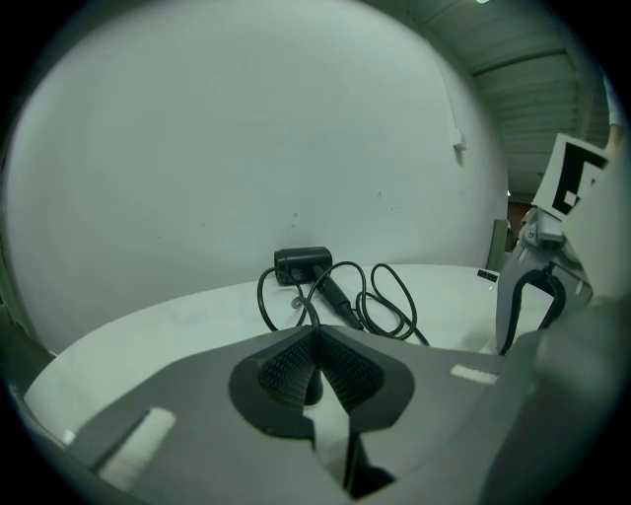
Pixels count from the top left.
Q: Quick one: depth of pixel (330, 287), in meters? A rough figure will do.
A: 0.24 m.
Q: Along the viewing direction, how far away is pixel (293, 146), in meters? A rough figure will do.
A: 0.30 m.
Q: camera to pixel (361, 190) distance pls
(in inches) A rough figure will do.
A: 15 in.
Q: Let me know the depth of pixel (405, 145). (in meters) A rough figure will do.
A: 0.38 m.
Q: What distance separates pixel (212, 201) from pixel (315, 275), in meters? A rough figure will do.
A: 0.27 m.
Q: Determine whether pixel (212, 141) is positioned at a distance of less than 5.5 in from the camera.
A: No.
